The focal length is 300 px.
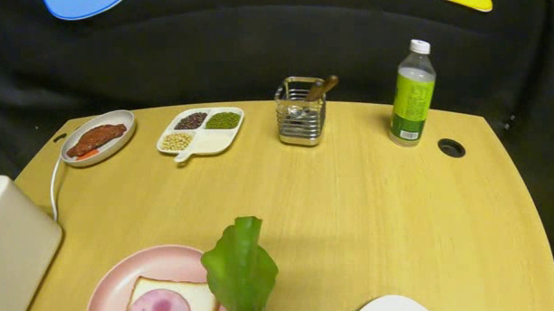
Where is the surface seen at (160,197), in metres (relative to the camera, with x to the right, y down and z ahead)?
(-0.185, 0.073, 0.443)

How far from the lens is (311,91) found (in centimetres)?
41.5

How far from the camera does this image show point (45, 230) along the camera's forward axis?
1.129 feet

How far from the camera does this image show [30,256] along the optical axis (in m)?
0.30

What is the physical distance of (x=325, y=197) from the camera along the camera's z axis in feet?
1.35

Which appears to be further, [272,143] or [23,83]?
[23,83]

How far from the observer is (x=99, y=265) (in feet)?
1.11

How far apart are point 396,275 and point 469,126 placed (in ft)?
1.45

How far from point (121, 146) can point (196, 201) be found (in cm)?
28.7

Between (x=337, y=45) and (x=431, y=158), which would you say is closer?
(x=431, y=158)

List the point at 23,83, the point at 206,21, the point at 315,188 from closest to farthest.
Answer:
the point at 315,188
the point at 206,21
the point at 23,83

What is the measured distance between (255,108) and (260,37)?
0.19 m

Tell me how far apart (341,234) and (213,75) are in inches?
20.87

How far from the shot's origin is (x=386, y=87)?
668mm

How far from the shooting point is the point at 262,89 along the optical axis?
2.327 feet

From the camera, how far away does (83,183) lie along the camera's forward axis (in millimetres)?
506

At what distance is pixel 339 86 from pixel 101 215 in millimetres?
592

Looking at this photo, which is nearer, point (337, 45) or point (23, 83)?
point (337, 45)

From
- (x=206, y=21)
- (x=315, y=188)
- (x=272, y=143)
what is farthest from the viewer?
(x=206, y=21)

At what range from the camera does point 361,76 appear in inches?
25.91

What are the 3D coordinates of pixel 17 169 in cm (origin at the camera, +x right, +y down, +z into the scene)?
(-98.1, -0.2, 82.0)

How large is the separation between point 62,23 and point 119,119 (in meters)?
0.38

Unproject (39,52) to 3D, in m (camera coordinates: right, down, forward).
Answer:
(-0.672, -0.405, 0.622)
